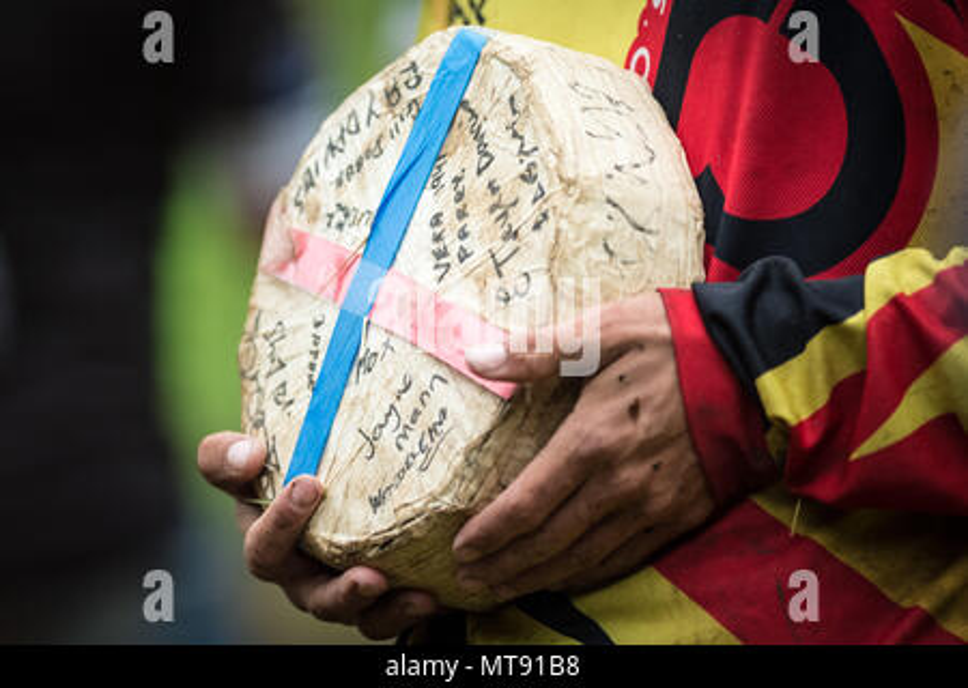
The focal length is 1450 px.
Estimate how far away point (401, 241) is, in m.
0.63
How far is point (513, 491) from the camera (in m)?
0.57
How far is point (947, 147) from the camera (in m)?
0.57
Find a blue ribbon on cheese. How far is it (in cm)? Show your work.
Pixel: (383, 244)
Opposite edges: (289, 480), (470, 29)
Apparent size = sqrt((470 - 289)^2 + (480 - 29)^2) = 486 px
Physical size: about 21.5 cm
Depth = focal length * physical size / apparent size = 1450 * 21.5 / 486 = 64.1 cm
